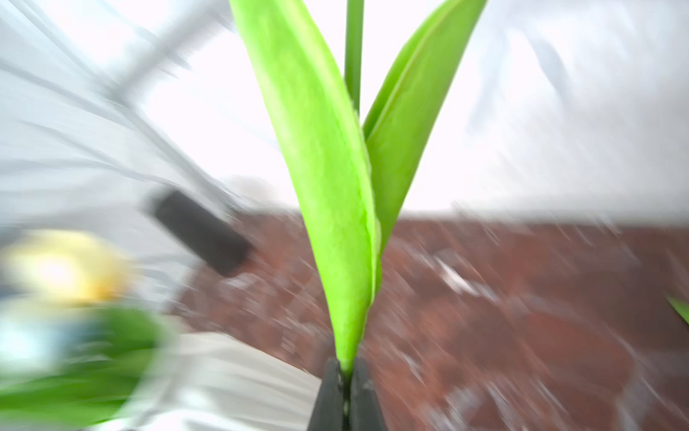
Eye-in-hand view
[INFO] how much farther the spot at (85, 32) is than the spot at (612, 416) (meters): 0.289
